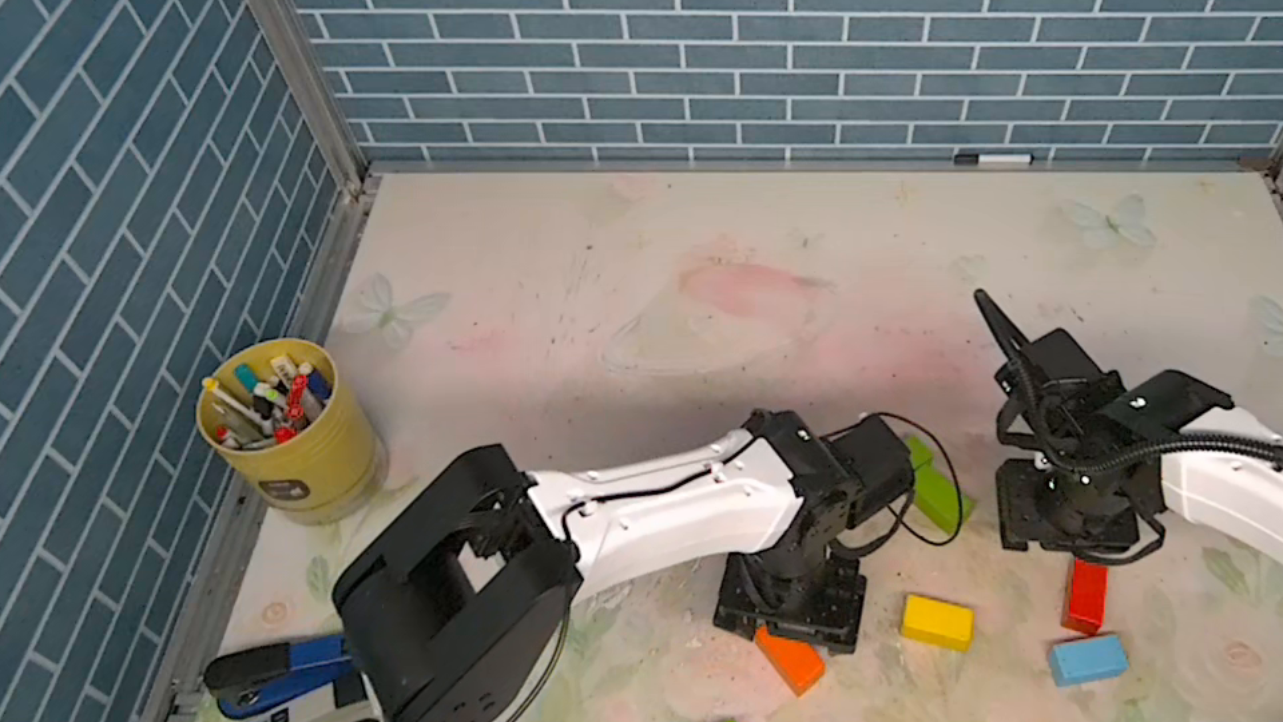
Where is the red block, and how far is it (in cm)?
(1084, 600), 87.7 cm
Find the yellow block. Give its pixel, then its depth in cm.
(924, 619), 85.9 cm
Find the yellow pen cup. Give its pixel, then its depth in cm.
(278, 413), 89.9 cm
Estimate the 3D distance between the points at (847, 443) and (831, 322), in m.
0.37
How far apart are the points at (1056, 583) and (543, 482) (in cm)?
57.0
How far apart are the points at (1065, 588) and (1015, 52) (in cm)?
59.1
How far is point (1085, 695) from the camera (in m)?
0.84
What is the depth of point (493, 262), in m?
1.15
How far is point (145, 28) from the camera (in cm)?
87.3
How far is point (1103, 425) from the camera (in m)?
0.62
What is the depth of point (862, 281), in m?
1.12
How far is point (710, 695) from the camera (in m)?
0.84
